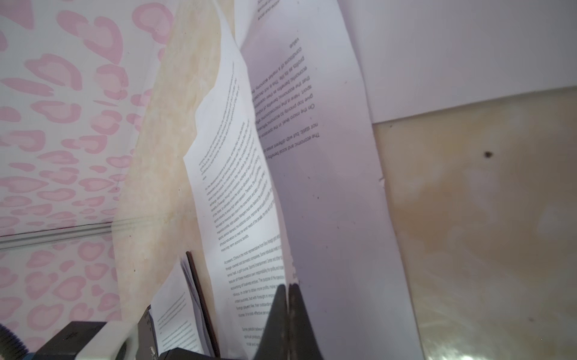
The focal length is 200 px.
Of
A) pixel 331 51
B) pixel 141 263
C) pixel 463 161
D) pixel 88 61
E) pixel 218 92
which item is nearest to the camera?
pixel 463 161

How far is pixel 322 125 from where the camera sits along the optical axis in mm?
136

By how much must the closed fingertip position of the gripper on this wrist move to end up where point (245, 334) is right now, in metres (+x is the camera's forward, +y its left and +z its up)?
(0.106, 0.040, -0.093)

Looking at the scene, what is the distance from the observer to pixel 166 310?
351 millimetres

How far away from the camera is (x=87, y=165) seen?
0.516 metres

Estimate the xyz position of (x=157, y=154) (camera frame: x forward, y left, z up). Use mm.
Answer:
(368, 236, 46)

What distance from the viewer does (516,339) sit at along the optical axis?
3.15 inches

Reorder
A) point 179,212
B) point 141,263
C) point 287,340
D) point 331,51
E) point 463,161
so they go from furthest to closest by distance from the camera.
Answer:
point 141,263, point 179,212, point 331,51, point 463,161, point 287,340

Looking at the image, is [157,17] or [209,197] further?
[157,17]

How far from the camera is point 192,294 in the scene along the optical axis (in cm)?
27.0

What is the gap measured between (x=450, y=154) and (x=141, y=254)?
0.584m

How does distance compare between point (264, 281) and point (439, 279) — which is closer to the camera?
point (439, 279)

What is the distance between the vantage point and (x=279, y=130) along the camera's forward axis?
0.532ft

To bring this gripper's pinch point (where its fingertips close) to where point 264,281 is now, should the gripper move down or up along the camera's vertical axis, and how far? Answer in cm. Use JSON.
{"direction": "down", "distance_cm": 3.4}

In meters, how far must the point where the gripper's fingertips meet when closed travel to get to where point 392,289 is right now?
0.061

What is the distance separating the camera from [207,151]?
23.9 cm

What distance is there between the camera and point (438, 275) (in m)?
0.096

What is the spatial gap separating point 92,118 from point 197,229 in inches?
14.67

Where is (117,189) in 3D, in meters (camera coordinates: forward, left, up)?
(0.638, 0.537, -0.026)

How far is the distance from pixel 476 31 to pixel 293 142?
0.349ft

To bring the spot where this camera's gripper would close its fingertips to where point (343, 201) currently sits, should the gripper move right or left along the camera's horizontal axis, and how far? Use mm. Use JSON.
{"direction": "right", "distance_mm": 37}

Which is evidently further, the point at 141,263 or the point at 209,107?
the point at 141,263

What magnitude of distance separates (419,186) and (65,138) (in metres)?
0.644

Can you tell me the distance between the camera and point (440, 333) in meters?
0.096

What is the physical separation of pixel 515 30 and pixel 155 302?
538 millimetres

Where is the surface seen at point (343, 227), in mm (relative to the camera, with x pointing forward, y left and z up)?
(129, -36, -28)

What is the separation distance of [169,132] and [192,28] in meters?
0.145
